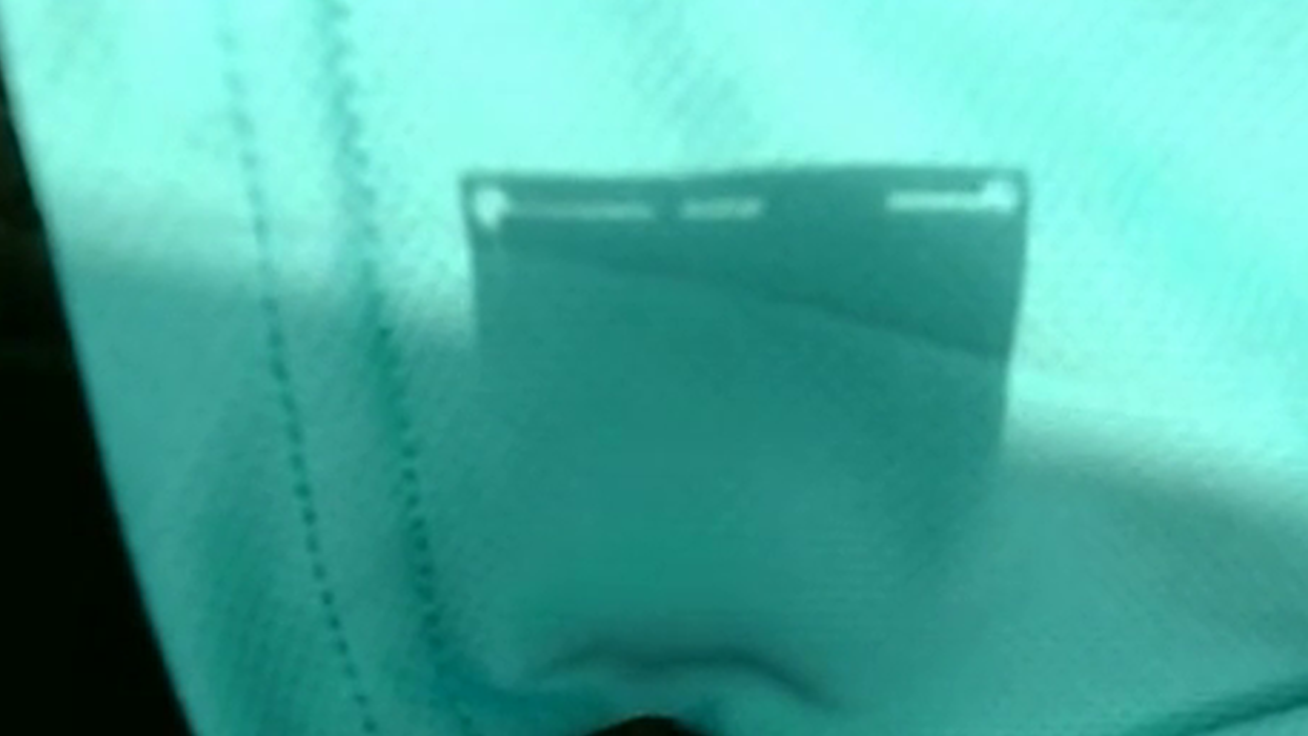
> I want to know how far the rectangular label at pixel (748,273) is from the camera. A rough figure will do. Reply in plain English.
The estimated depth of the rectangular label at pixel (748,273) from the camera is 11 centimeters.
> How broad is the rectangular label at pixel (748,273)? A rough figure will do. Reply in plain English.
The span of the rectangular label at pixel (748,273) from edge to edge is 5 centimeters.
